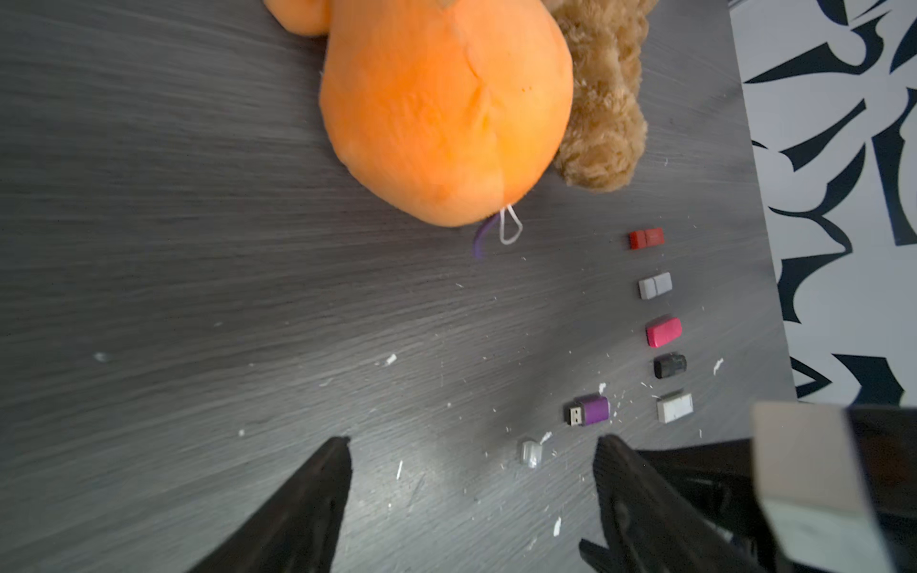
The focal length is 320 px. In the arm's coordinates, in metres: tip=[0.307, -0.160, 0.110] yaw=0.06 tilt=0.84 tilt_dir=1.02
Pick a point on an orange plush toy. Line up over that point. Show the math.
Orange plush toy: pixel (447, 96)
Where the gripper would land: (374, 405)
Offset right in the picture: about -0.005 m, after correcting for the viewing angle (in raw pixels, the point is right of the landing spot)
Offset up in the picture: about 0.116 m
Picture right, in the arm's axes = (cos(yaw), sin(yaw)) = (cos(0.06), sin(0.06)) = (0.998, 0.060)
Picture up, in the arm's axes = (-sin(yaw), cos(yaw)) = (-0.060, 0.998)
Move = offset right * picture right + offset up * picture up = -0.005 * (0.998, 0.060) + 0.116 * (-0.060, 0.998) = (-0.012, 0.115) m
Goal = tip + move = (0.307, -0.160) + (-0.012, 0.115) = (0.295, -0.045) m
Distance to move = sqrt((-0.012)^2 + 0.115^2) = 0.116 m
Lined up already (within 0.02 m)? 0.116 >= 0.02, so no
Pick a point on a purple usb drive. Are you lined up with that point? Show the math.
Purple usb drive: pixel (587, 410)
Where the gripper would land: (374, 405)
Offset right in the picture: about 0.168 m
Offset up in the picture: about -0.019 m
Picture right, in the arm's axes = (cos(yaw), sin(yaw)) = (cos(0.06), sin(0.06)) = (0.998, 0.060)
Picture up, in the arm's axes = (-sin(yaw), cos(yaw)) = (-0.060, 0.998)
Move = offset right * picture right + offset up * picture up = 0.168 * (0.998, 0.060) + (-0.019) * (-0.060, 0.998) = (0.169, -0.009) m
Goal = tip + move = (0.307, -0.160) + (0.169, -0.009) = (0.476, -0.169) m
Distance to move = sqrt(0.169^2 + (-0.009)^2) = 0.169 m
Lined up (within 0.02 m)? 0.169 >= 0.02, so no
